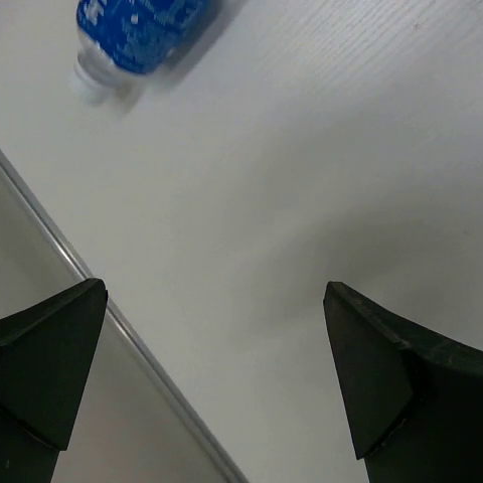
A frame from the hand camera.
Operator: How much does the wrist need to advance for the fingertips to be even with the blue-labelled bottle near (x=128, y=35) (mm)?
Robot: 160 millimeters
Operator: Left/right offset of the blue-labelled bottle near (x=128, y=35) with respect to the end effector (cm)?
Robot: left by 5.4 centimeters
